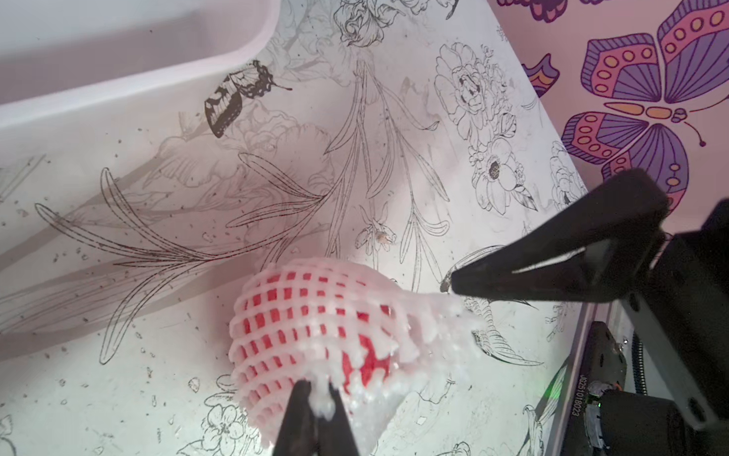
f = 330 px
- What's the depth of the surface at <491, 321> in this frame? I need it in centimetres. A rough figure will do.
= 32
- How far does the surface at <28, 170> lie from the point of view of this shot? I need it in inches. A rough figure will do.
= 5
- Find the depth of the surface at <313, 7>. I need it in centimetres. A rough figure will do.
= 25
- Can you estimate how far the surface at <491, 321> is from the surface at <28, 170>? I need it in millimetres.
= 341
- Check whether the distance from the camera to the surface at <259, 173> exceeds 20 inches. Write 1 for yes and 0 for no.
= 0
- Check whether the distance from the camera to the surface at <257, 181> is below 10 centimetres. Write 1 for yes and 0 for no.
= 0
